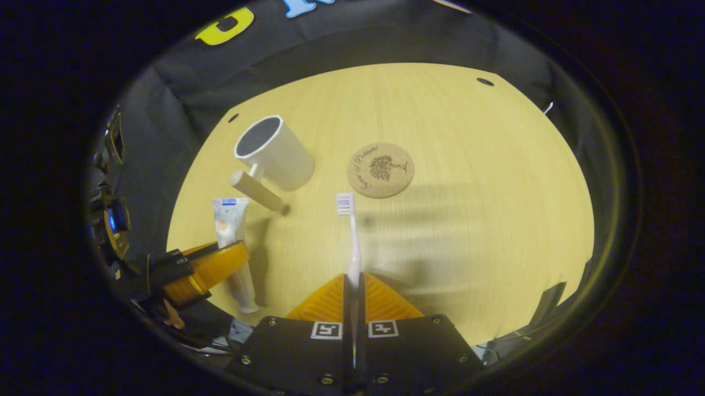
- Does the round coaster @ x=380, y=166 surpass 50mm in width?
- Yes
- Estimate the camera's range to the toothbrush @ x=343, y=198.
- ~163mm
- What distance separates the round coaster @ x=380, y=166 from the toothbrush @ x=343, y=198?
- ~101mm
